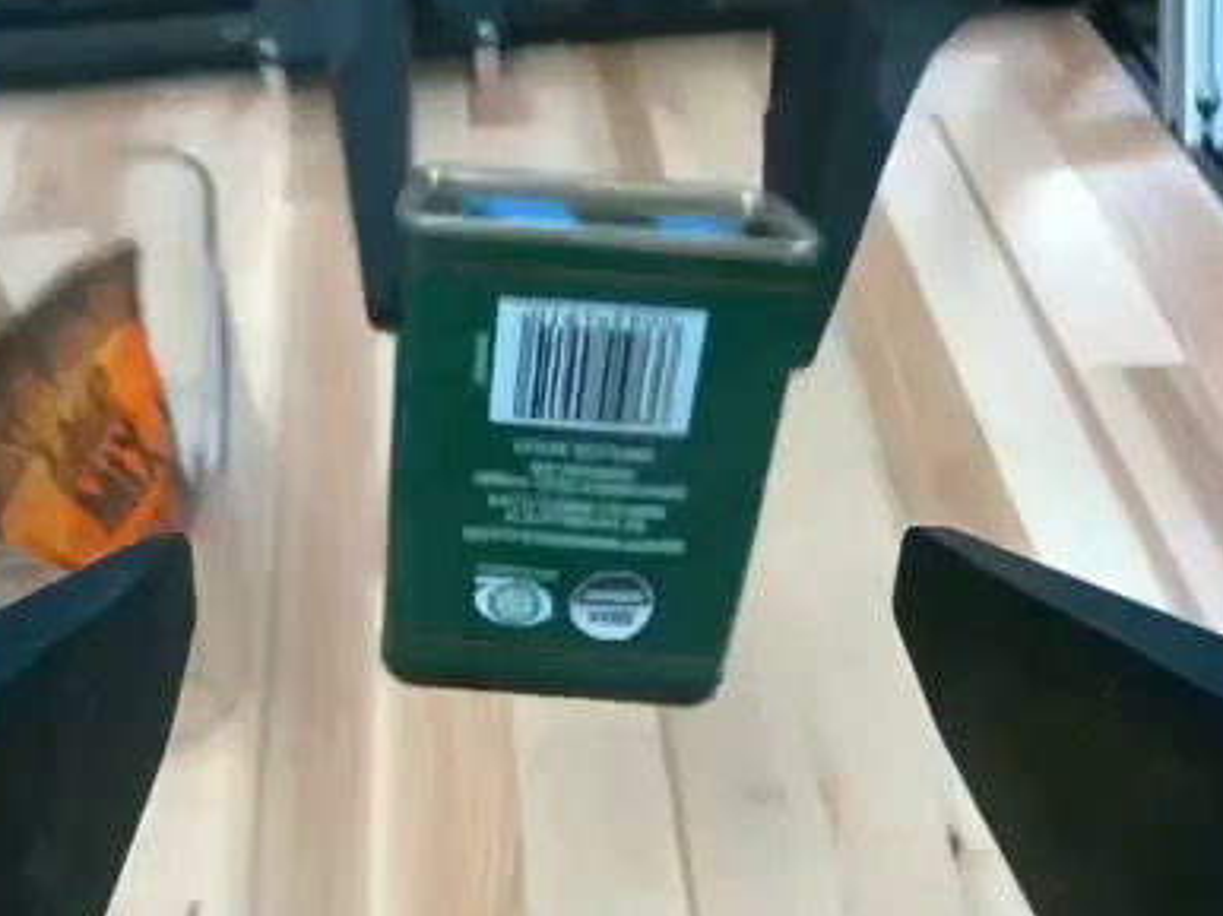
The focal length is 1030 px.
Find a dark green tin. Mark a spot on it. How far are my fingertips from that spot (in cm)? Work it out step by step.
Where the fingertips would meet: pixel (564, 569), depth: about 11.0 cm
Dark green tin: pixel (606, 337), depth: about 14.2 cm
Ahead = object depth - fingertip depth = 14.2 - 11.0 = 3.2 cm
Right of the fingertips: about 0.9 cm
Down from the fingertips: about -2.6 cm
Straight-line distance = sqrt(ahead^2 + right^2 + down^2) = sqrt(3.2^2 + 0.9^2 + (-2.6)^2) = 4.2 cm
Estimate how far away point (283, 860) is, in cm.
29.3
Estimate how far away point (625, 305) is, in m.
0.140
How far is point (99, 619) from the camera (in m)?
0.083
